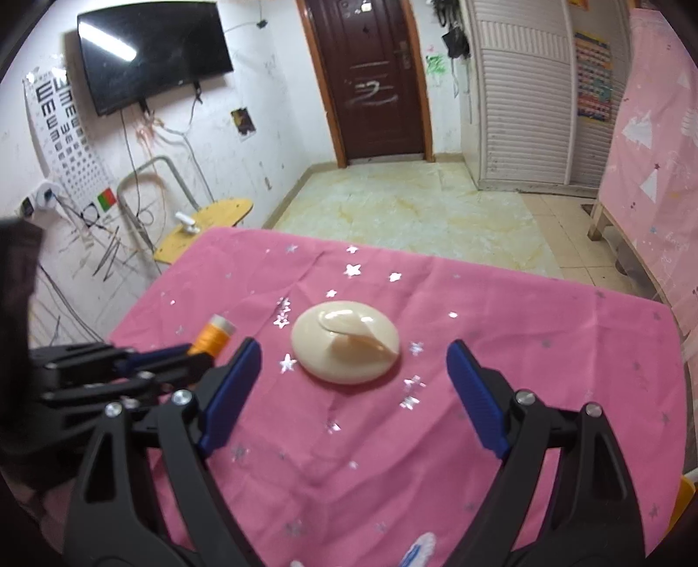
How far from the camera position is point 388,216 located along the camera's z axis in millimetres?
1687

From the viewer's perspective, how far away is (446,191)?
1801mm

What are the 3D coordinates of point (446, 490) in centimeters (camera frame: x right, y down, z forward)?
(4.8, 11.1, 9.9)

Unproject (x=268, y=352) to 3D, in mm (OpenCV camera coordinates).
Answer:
(-63, 57, 186)

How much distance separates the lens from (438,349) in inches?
6.44

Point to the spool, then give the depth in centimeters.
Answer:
[214, 337], 15.4 centimeters

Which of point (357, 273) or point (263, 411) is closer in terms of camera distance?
point (263, 411)

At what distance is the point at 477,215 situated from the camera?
1.526 m

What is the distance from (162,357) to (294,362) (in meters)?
0.092

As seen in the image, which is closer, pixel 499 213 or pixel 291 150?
pixel 499 213

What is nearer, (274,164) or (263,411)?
(263,411)

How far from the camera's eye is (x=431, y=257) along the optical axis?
22.7 cm

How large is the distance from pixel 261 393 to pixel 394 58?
97.28 inches

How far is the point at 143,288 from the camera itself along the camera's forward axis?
33.38 inches

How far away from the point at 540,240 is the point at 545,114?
2.922ft

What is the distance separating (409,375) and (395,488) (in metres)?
0.070

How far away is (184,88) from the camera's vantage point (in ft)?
2.972

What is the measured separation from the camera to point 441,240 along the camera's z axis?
55.73 inches
